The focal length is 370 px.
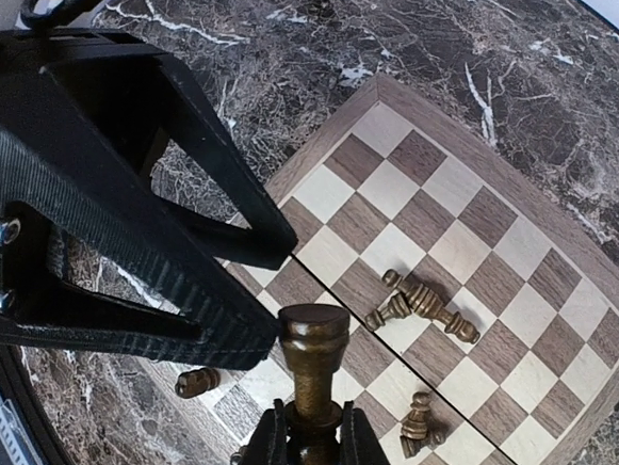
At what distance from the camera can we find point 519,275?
20.2 centimetres

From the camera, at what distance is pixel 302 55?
0.300m

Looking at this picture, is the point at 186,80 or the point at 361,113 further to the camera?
the point at 361,113

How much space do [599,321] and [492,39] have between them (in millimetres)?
243

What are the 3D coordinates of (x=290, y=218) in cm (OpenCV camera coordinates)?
(-1.3, -1.0, 24.3)

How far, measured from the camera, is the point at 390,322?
0.215m

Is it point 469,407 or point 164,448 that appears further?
point 164,448

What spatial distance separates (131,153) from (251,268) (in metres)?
0.142

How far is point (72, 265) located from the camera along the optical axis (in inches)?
12.35

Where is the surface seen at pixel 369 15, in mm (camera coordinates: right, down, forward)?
(55, -201, 295)

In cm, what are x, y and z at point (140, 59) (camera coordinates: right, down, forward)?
(-5.2, -5.3, 9.5)

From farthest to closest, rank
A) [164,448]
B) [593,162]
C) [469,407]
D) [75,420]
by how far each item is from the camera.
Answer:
1. [75,420]
2. [164,448]
3. [593,162]
4. [469,407]

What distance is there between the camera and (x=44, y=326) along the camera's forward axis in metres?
0.068

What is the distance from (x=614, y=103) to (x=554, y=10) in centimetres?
11.2

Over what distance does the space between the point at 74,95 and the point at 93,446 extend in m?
0.347

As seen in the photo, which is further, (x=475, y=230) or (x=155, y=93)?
(x=475, y=230)

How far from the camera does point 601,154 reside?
8.81 inches

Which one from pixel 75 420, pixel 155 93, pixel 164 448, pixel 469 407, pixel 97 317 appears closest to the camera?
pixel 97 317

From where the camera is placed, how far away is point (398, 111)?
24.2cm

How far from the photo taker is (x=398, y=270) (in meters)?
0.221

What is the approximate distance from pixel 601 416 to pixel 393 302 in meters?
0.172

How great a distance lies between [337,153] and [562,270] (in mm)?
171

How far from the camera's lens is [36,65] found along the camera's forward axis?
5.4cm
